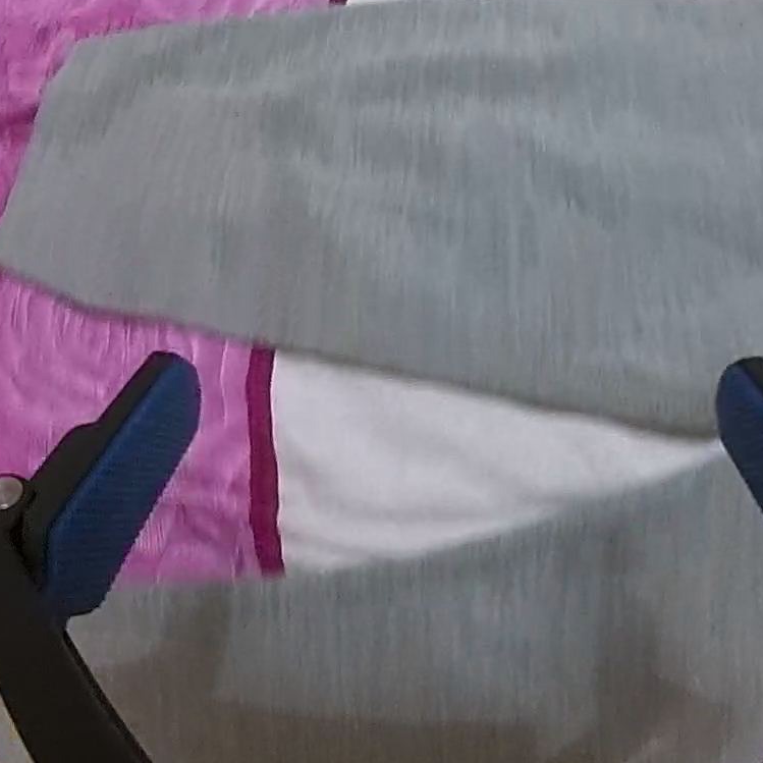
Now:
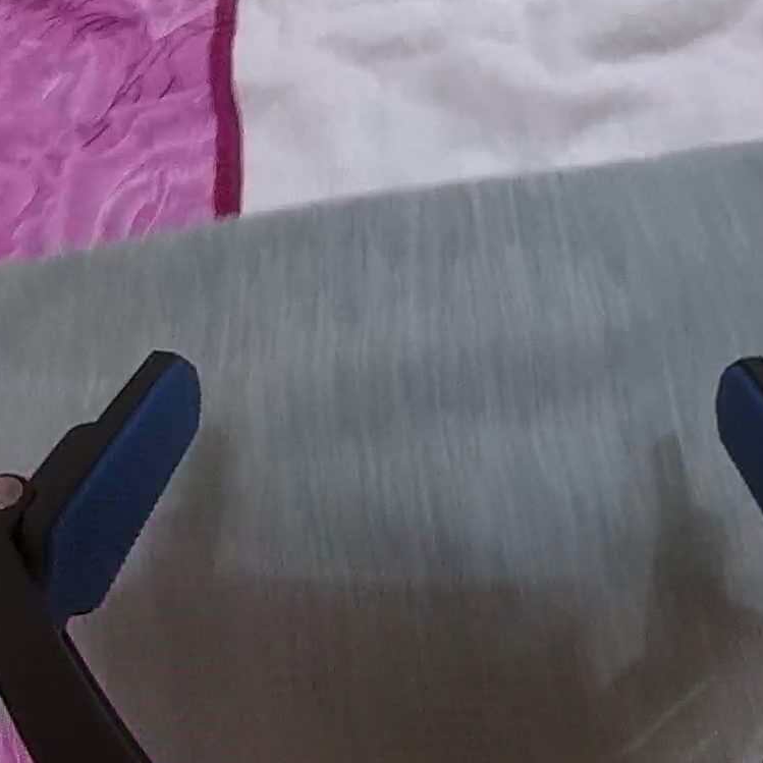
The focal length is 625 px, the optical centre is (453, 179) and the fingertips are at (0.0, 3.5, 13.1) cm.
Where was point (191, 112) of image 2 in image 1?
out of view
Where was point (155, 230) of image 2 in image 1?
[290, 12]
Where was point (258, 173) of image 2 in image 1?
out of view
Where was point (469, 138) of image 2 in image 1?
out of view
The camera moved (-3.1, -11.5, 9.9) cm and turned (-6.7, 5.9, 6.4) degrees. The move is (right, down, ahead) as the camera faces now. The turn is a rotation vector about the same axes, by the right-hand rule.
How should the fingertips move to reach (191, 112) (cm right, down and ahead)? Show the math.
Same point in image 1: out of view, so can't triangulate
Depth ~ 18.4 cm
Right of the camera ~ -8.3 cm
Down from the camera ~ -2.1 cm
Offset = (right, down, depth) - fingertips = (-8.3, -2.1, 18.4) - (0.0, 3.5, 13.1) = (-8.3, -5.6, 5.3) cm
Would the fingertips close on that exact spot? no
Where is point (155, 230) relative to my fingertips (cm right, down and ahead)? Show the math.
Same point in image 1: (290, 12)
Lens distortion: noticeable, but triangulation still works here
Corrected for the turn = (290, 12) rotated by (6.7, -5.9, -6.4) degrees = (188, -52)
Parallax in y = -52 - 230 = -282 px
Pixels from centre = -52 - 179 = -231 px
Depth = (focal length * move down - pixels from centre * move ahead) / parallax = (625 * (-11.5) - (-231) * 9.9) / (-282) = (-7187.5 - (-2286.9)) / (-282) = -4900.6 / (-282) = 17.4 cm
Right of the camera ~ -9.1 cm
Down from the camera ~ 1.6 cm
Offset = (right, down, depth) - fingertips = (-9.1, 1.6, 17.4) - (0.0, 3.5, 13.1) = (-9.1, -1.9, 4.3) cm
Would the fingertips close on that exact spot? no
